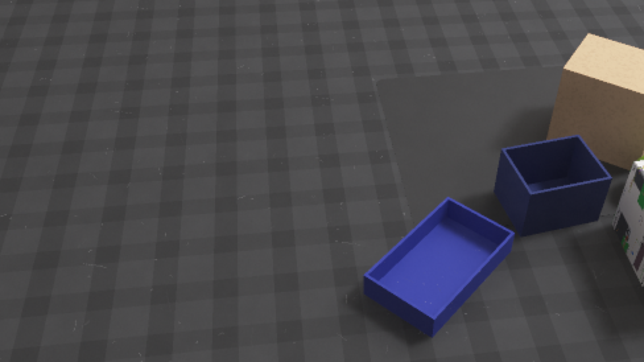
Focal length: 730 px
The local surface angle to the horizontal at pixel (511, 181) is 90°.
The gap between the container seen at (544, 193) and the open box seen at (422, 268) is 1.9 centimeters.
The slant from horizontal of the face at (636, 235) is 90°.
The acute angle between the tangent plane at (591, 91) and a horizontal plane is 90°.
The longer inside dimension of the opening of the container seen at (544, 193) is 6.9 centimeters.
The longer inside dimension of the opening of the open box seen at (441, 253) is 10.7 centimeters.
